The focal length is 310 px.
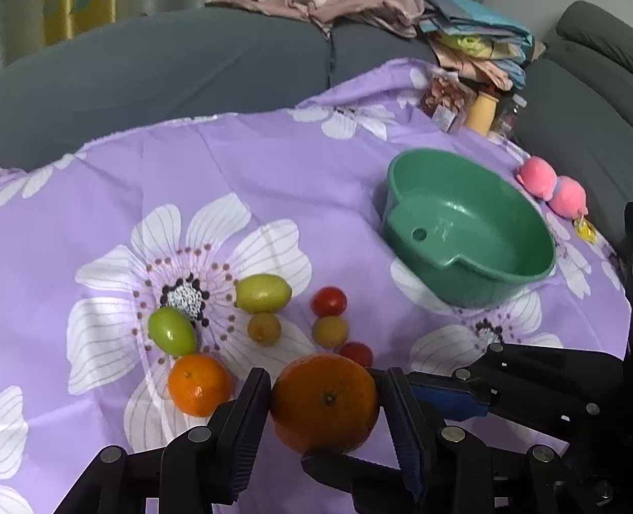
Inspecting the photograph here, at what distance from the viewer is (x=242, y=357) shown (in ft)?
0.767

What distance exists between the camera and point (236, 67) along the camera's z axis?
1.632ft

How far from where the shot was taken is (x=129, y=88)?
16.85 inches

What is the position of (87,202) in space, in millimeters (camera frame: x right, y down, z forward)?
(-284, -77, 311)

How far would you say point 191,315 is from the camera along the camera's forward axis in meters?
0.247

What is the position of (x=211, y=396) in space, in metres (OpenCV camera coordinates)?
(-0.069, 0.088, 0.179)

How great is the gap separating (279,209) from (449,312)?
0.191 m

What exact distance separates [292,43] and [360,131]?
0.249 meters

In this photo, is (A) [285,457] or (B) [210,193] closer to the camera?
(A) [285,457]

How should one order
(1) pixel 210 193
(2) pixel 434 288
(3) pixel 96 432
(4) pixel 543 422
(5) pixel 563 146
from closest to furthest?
1. (4) pixel 543 422
2. (3) pixel 96 432
3. (2) pixel 434 288
4. (1) pixel 210 193
5. (5) pixel 563 146

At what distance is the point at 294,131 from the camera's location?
0.484 meters

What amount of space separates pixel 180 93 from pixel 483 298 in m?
0.572

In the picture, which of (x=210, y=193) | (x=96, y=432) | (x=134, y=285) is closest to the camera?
(x=96, y=432)

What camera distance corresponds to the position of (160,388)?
0.202 meters

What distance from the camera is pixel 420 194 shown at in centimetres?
38.1

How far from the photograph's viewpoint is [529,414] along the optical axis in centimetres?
9.3

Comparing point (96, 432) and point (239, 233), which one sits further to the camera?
point (239, 233)

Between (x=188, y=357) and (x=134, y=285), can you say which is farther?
(x=134, y=285)

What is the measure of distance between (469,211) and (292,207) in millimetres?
240

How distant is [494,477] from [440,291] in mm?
231

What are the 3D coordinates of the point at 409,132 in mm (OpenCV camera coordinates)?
(165, -231, 521)

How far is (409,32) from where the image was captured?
554 mm

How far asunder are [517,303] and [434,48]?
0.658m
